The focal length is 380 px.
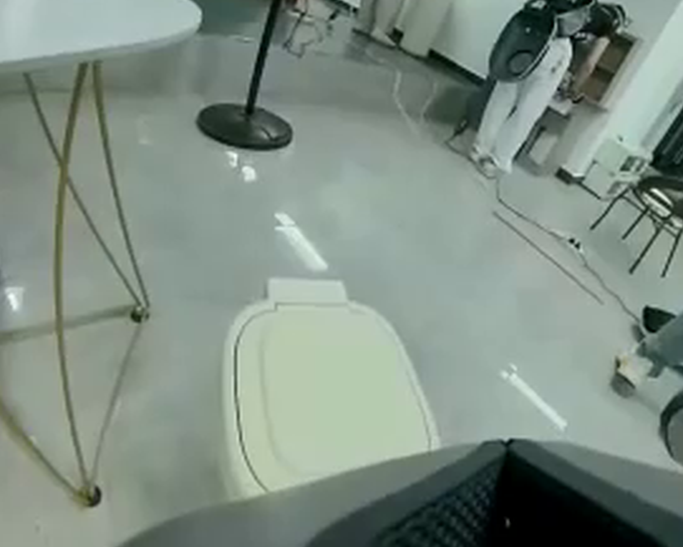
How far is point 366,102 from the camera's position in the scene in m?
2.469

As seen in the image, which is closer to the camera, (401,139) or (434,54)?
(401,139)

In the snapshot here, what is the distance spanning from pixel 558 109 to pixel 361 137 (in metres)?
1.441

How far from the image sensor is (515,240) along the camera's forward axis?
1669 millimetres

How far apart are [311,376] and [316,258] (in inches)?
32.59

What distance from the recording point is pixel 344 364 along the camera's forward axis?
0.441 metres

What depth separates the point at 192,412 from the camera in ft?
2.572

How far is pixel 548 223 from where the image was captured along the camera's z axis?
1955 mm

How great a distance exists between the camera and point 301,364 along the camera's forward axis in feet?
1.404

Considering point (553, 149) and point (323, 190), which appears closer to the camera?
point (323, 190)

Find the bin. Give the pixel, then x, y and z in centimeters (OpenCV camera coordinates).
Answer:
(318, 399), at (-2.7, 12.7, 40.0)

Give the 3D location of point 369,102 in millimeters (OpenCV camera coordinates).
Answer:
(130, -1136, 2479)

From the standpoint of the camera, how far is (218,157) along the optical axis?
4.997 ft

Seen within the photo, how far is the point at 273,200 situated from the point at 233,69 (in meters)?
0.971

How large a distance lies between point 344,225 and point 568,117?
2.004 m

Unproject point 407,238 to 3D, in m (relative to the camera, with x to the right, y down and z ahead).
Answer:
(0.240, -0.134, 1.447)

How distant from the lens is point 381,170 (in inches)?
72.58

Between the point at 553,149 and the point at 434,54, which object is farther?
the point at 434,54
